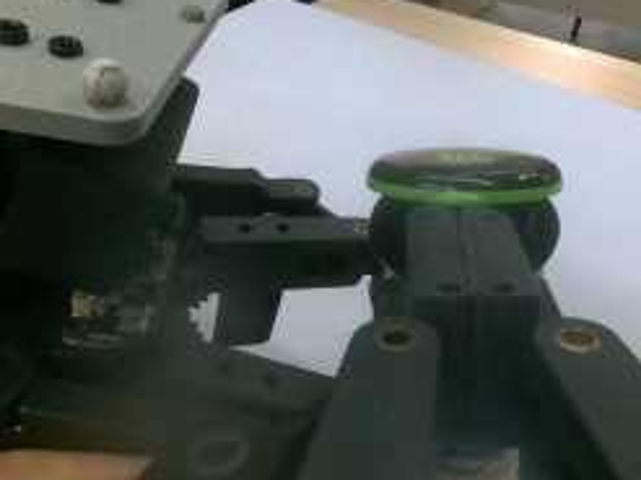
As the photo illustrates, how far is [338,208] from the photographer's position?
290 millimetres

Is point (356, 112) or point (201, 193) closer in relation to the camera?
point (201, 193)

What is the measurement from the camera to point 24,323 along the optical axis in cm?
9.6

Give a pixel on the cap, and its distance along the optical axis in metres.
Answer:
(465, 180), 0.128 metres

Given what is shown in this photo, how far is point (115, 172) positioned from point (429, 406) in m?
0.050

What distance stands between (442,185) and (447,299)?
4.8cm

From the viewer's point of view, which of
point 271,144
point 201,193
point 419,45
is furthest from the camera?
point 419,45

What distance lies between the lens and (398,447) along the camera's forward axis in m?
0.061

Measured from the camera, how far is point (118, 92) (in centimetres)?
6.4

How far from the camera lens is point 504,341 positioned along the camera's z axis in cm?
8.7

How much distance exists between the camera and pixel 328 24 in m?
0.461

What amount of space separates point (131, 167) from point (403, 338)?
4.4cm

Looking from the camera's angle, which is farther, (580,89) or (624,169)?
(580,89)

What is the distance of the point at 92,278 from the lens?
0.087 m

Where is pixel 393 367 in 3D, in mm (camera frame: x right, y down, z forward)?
(10, 17, 74)

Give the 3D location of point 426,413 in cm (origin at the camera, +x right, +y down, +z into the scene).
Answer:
(1.2, 2.0, 6.5)

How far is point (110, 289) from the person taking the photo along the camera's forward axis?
0.089m

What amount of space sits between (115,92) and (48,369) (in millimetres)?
50
